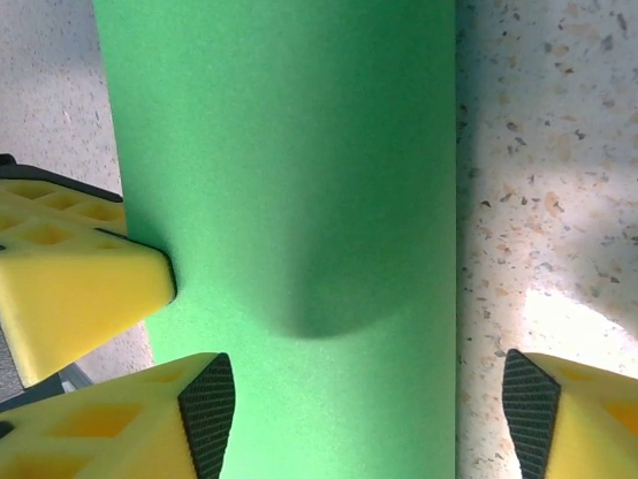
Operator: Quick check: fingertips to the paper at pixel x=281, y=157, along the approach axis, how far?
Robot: Approximately 2.2 cm
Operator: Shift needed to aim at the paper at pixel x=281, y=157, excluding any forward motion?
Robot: 1.8 cm to the left, 4.0 cm up
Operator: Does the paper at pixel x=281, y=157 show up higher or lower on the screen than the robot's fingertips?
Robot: Higher
